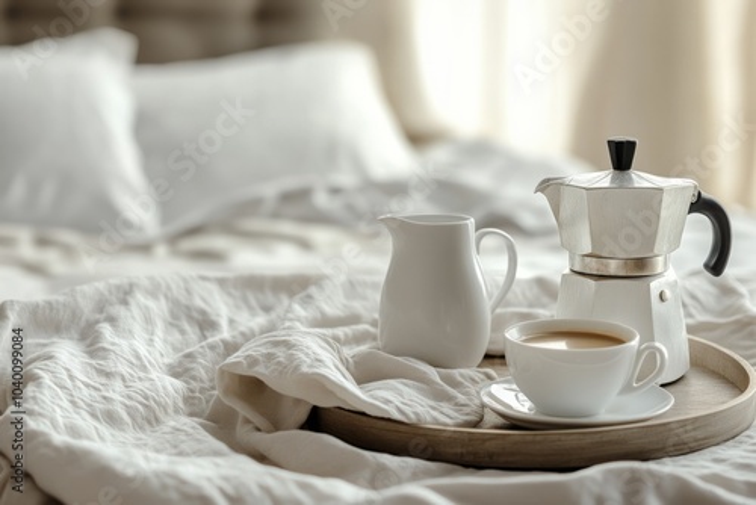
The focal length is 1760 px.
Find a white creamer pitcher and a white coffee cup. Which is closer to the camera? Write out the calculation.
White creamer pitcher: pixel (439, 289), depth ≈ 160.0 cm
White coffee cup: pixel (578, 365), depth ≈ 143.9 cm
Depths: 143.9 < 160.0
Answer: white coffee cup
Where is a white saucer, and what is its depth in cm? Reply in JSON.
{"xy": [608, 418], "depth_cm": 145.9}
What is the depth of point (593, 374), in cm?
144.4
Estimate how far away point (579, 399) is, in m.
1.455
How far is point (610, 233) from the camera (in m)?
1.584
